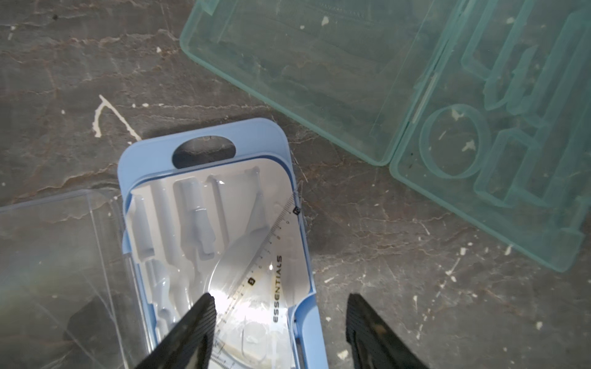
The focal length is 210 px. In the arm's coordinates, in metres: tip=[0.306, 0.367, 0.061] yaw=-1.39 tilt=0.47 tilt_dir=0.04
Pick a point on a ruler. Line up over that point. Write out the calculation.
Ruler: at (253, 310)
Spot straight below the gripper: (282, 276)
Error right in the image ≈ -0.017 m
Error up in the image ≈ -0.019 m
Image right, in the arm's axes = (cos(yaw), sin(yaw)) = (cos(-1.39), sin(-1.39)) = (0.180, -0.984)
Image up, in the arm's axes = (-sin(yaw), cos(yaw)) = (0.984, 0.180)
Move = error right × image right + error up × image up = -0.017 × (0.180, -0.984) + (-0.019) × (0.984, 0.180) = (-0.022, 0.013) m
Target = tip + move = (0.306, 0.367) + (-0.022, 0.013) = (0.284, 0.380) m
Distance to move = √((-0.022)² + 0.013²) = 0.026 m
Lined up before the move (within 0.02 m)? 0.026 ≥ 0.02, so no
